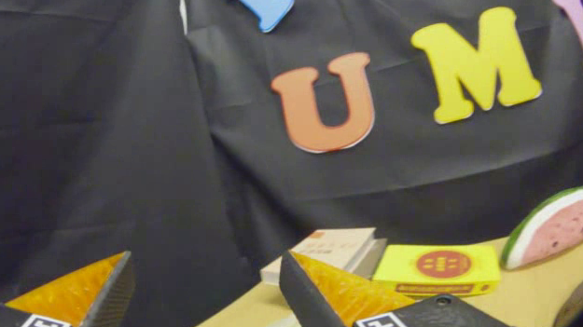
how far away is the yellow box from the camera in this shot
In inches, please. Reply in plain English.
It's 20.4 inches away.
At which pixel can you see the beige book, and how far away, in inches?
(331, 247), 27.1 inches
